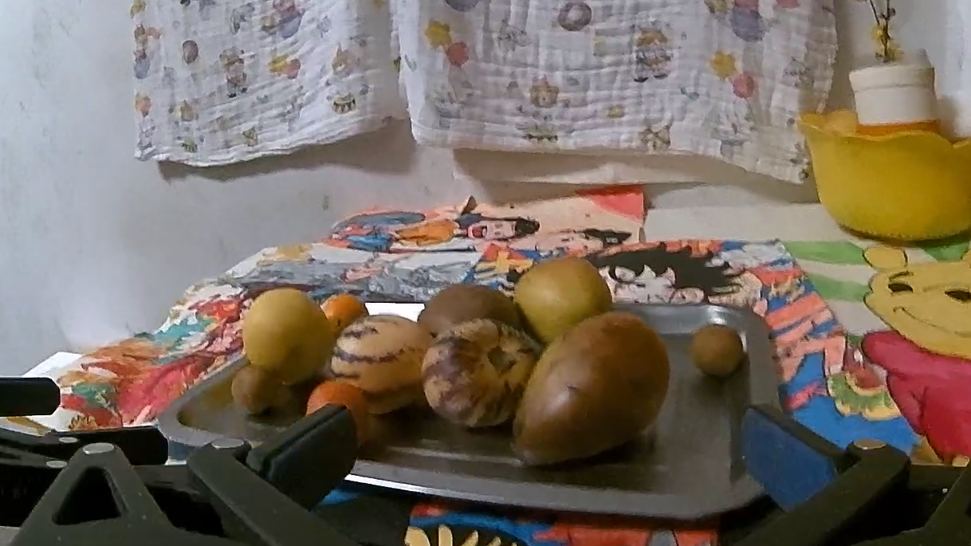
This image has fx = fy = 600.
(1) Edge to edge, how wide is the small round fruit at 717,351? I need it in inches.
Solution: About 1.1 in, judging by the image.
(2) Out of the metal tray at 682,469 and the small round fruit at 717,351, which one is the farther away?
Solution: Farther: the small round fruit
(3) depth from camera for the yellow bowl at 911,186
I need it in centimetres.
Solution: Estimated at 41.6 cm.
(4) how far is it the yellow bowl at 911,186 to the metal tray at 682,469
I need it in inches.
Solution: It's about 13.5 in.
